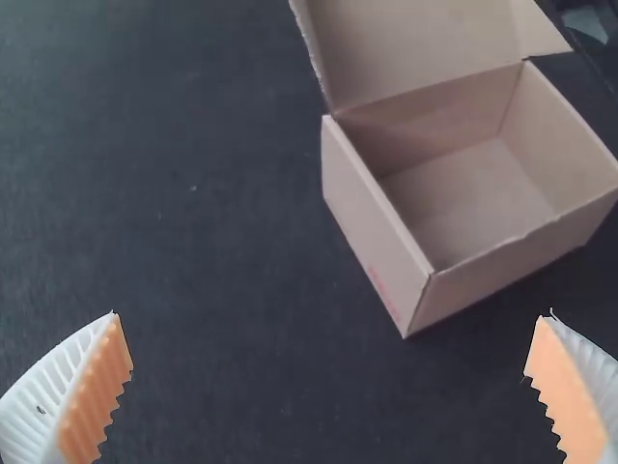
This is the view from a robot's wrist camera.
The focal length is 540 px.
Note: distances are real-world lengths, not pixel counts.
The spot at x=411, y=306 is how far from the spot at x=233, y=375? Round it.
Answer: They're about 12 centimeters apart.
please estimate depth for the spot at x=183, y=438
Round it.
Answer: Looks like 31 centimeters.
Estimate the camera's range to the spot at x=233, y=375. Round it.
Answer: Roughly 33 centimeters from the viewpoint.
Looking at this photo, what's the depth of the spot at x=156, y=333? Round it.
Answer: It's roughly 34 centimeters from the lens.
Work out how far the spot at x=340, y=438 is from the camera's viewpoint. Round it.
Answer: About 31 centimeters.
Does the camera see the spot at x=342, y=252 from a shorter distance than the spot at x=411, y=306? Yes or no?
Answer: No
Camera distance of the spot at x=459, y=300? Round it.
Answer: I'd say 33 centimeters.
Between the spot at x=183, y=438 and the spot at x=156, y=333, what's the distance? Round it.
Answer: Estimated: 8 centimeters.
